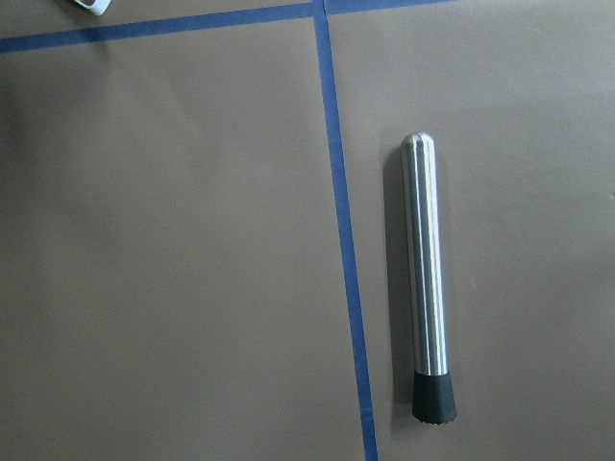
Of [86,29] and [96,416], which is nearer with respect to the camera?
[86,29]

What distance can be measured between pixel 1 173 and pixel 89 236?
0.076 meters

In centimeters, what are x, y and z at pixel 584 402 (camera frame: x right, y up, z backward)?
(22.0, -13.5, -35.4)

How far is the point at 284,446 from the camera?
347 mm

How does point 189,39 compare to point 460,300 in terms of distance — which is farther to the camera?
point 460,300

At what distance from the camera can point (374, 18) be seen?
12.59 inches

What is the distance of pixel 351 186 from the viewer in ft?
1.083

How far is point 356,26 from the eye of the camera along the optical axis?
320 mm

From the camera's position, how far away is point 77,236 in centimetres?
32.5

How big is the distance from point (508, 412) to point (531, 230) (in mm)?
145

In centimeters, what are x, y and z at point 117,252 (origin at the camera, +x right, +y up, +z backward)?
(-13.9, -1.4, -32.7)

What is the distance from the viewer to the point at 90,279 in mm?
328

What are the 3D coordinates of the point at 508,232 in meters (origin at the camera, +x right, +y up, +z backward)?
(0.152, 0.000, -0.338)

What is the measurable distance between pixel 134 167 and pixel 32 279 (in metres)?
0.112

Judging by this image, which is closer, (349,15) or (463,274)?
(349,15)

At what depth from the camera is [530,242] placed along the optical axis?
34.0 cm

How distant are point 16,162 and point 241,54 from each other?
0.178 meters

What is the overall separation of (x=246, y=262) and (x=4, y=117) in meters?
0.199

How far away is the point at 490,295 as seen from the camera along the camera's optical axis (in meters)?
0.342

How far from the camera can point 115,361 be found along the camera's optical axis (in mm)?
334

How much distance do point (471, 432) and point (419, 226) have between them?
0.565 ft
